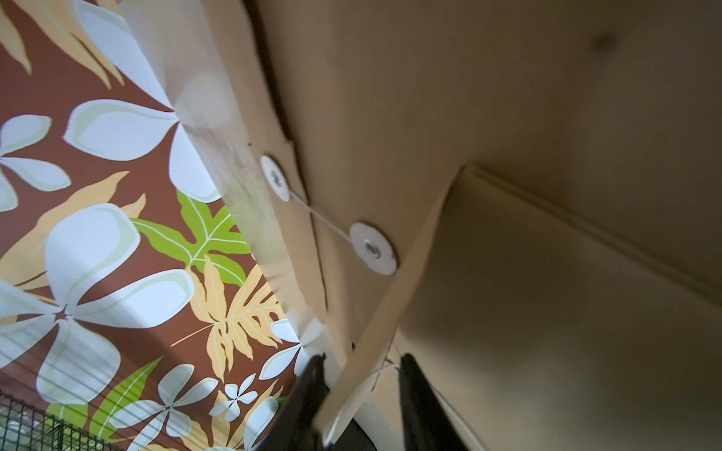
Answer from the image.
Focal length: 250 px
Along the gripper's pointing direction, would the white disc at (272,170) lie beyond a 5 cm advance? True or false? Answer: true
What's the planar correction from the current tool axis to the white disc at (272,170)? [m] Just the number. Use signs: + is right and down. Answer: (-0.046, -0.054)
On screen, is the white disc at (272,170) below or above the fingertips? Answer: above
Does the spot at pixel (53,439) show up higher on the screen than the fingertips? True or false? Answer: false
